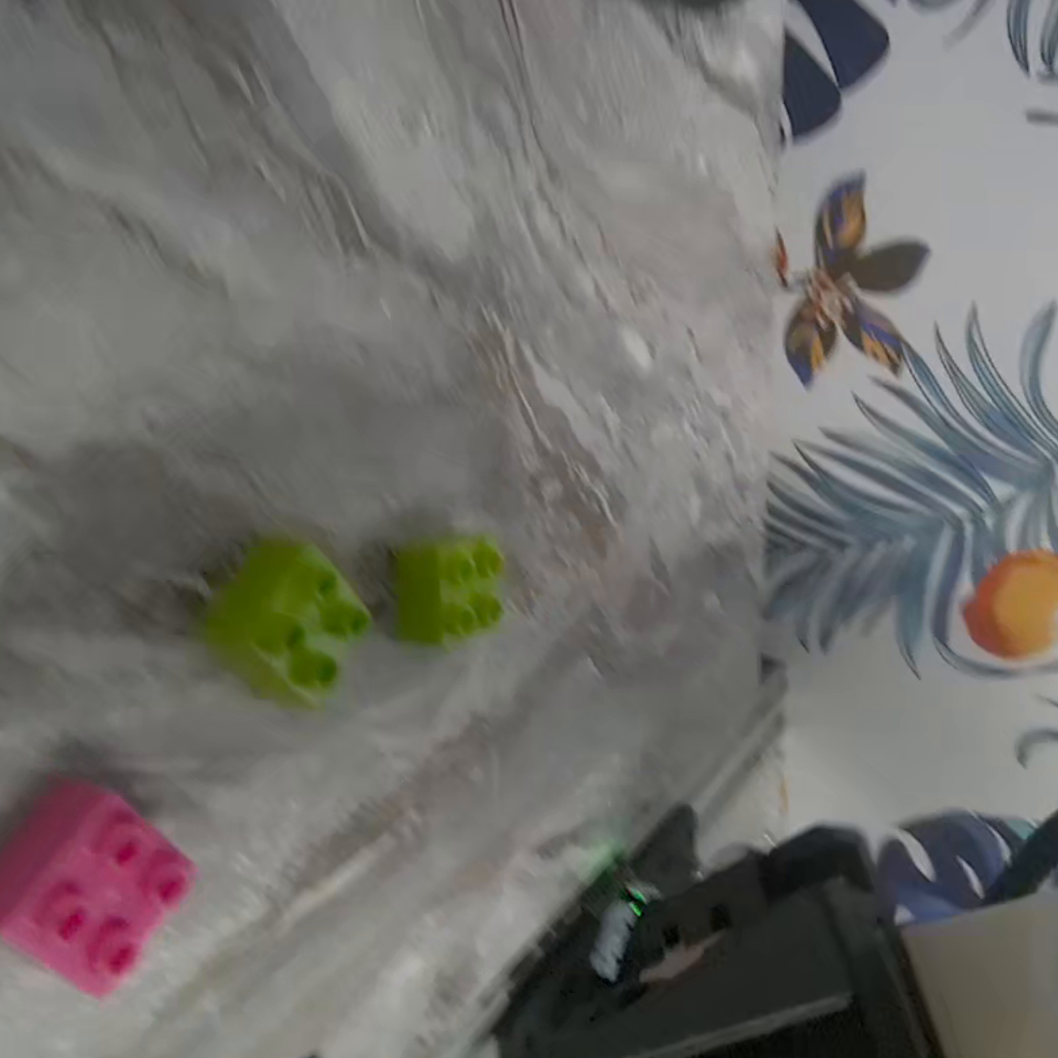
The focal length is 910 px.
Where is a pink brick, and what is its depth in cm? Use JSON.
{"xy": [83, 883], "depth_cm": 19.6}
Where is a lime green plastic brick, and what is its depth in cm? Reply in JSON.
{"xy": [281, 618], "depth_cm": 23.0}
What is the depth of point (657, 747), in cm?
51.4
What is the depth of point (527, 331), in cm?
33.6
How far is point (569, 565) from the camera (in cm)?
39.1
